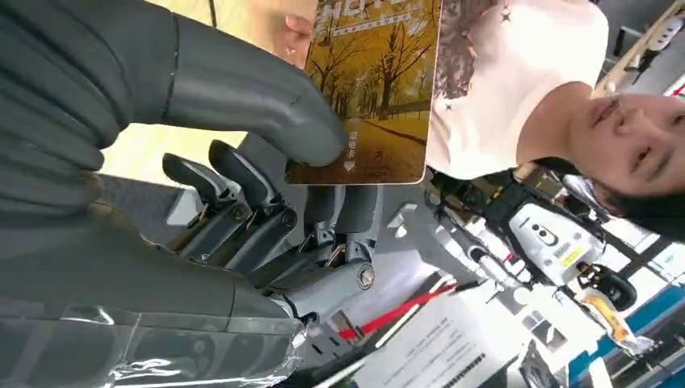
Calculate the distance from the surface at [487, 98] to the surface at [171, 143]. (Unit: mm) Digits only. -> 533
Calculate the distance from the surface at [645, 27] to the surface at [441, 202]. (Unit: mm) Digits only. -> 1505
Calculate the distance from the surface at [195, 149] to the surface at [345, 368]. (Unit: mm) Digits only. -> 901
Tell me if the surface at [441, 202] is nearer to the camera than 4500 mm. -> Yes
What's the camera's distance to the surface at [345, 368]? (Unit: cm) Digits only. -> 113.6
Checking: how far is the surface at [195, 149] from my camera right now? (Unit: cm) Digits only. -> 53.9
